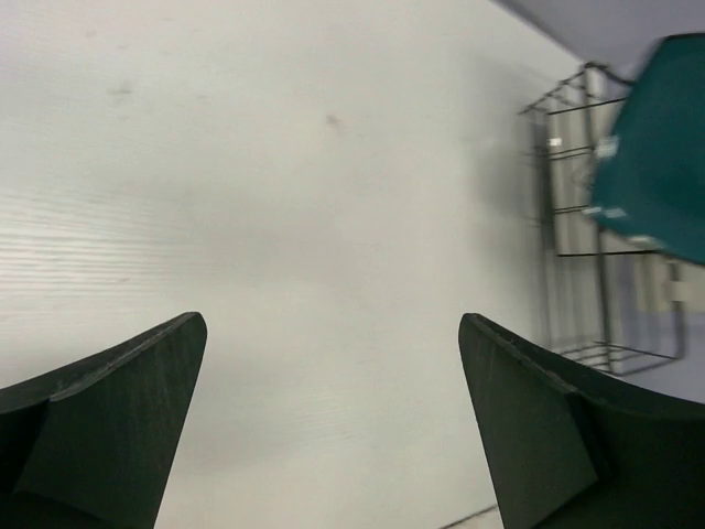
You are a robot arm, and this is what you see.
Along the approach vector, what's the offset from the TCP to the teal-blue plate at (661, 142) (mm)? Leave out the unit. 250
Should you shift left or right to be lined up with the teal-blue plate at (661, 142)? right
